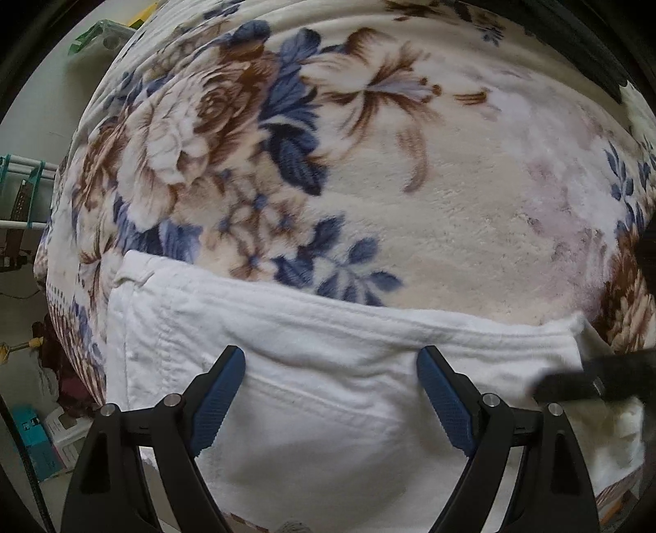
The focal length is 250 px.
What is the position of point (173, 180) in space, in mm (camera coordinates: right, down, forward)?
(-131, -81, 169)

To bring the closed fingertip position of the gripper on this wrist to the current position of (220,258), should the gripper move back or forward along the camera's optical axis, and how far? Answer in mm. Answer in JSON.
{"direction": "forward", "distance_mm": 39}

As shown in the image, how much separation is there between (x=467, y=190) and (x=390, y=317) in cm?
9.2

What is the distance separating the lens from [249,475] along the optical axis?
0.127m

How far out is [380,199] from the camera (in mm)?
142

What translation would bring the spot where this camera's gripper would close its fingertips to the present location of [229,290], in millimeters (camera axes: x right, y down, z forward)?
(-56, -28, 4)

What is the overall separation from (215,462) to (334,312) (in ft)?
0.468

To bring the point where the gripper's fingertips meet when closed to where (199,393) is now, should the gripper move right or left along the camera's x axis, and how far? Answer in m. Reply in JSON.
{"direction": "left", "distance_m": 0.049}

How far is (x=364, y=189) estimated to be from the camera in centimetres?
14.3

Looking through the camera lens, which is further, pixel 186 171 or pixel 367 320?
pixel 186 171

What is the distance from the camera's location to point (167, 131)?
0.170m

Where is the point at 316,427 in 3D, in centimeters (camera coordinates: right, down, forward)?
(-0.7, 8.4, 12.4)

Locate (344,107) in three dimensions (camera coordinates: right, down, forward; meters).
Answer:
(0.010, -0.117, 0.144)

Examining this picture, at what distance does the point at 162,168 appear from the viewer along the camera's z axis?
6.76 inches

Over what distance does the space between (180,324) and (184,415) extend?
3.32 inches

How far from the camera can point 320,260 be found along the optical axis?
0.152 m

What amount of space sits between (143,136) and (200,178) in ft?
0.398

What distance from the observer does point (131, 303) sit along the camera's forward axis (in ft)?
0.475

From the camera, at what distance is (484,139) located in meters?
0.127

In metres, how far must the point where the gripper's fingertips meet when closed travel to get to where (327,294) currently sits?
0.034

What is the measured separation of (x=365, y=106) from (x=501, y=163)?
99 millimetres

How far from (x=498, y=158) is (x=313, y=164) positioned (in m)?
0.125

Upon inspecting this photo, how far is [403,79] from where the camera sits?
13.4 centimetres
